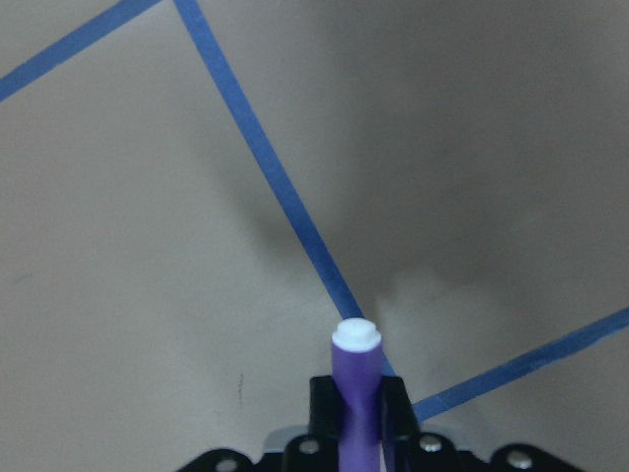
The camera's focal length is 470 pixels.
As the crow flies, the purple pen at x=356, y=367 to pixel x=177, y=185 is 0.14 m.
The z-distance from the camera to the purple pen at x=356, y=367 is 0.14 m.
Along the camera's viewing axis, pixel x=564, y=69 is 0.21 m out.
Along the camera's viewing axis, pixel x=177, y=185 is 0.23 m out.
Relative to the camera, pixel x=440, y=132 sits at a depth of 0.22 m.
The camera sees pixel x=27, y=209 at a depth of 0.24 m.
